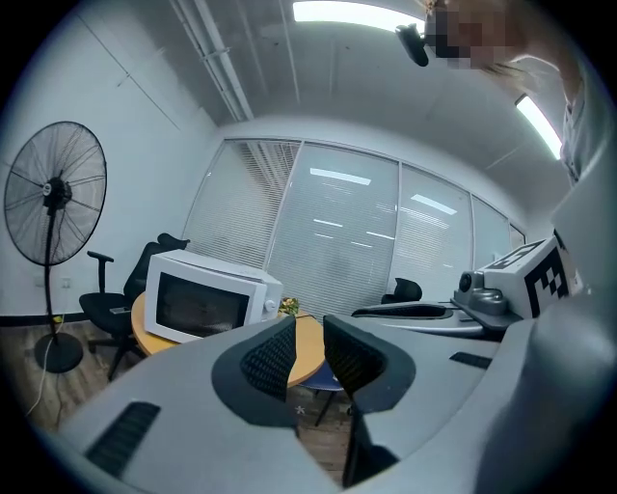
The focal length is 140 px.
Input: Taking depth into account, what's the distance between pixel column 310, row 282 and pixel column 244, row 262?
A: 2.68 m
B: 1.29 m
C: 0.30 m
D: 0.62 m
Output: D: 0.62 m
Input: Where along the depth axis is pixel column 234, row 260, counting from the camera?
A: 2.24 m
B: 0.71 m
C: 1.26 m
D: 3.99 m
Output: C: 1.26 m
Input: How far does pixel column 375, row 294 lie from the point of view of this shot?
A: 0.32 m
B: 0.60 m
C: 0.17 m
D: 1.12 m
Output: D: 1.12 m
